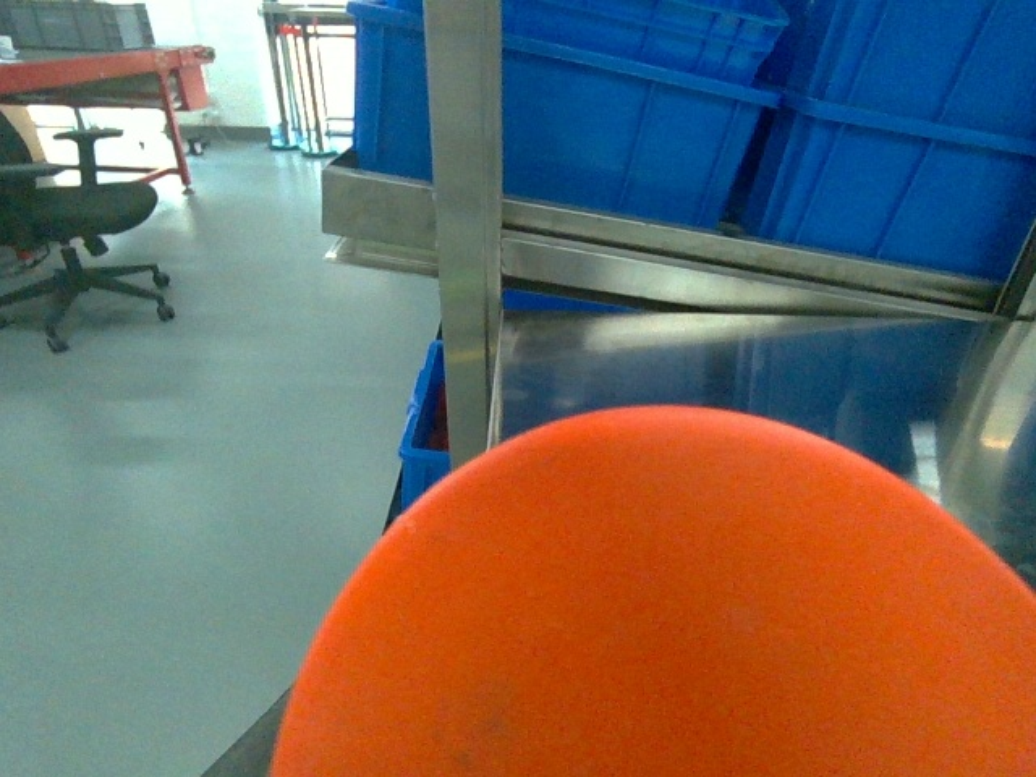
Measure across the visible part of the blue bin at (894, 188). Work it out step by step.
Physical size ≈ 15.4 cm
Opposite edges: (881, 258), (908, 118)
Apparent size = sqrt((908 - 881)^2 + (258 - 118)^2) = 143 px
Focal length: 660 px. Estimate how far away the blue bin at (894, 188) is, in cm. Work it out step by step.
Distance = focal length * physical size / apparent size = 660 * 15.4 / 143 = 71.1 cm
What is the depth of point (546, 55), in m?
0.694
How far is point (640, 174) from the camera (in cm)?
76.7
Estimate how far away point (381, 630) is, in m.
0.067
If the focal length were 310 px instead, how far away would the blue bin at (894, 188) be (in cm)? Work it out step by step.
Distance = focal length * physical size / apparent size = 310 * 15.4 / 143 = 33.4 cm
